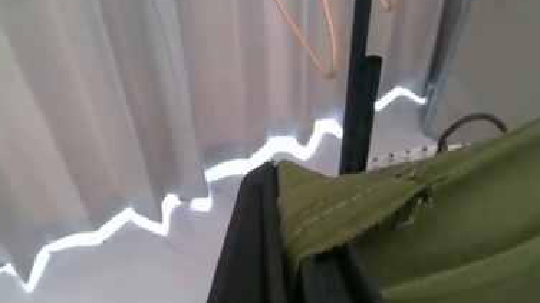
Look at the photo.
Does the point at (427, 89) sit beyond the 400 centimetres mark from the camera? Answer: no
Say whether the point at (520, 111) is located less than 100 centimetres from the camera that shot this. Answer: no
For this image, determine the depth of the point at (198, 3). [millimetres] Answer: 1203 millimetres
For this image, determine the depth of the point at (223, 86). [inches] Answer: 54.1 inches
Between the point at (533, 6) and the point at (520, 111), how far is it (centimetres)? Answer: 29.6 centimetres
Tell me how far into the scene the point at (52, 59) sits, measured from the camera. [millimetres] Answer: 1047 millimetres
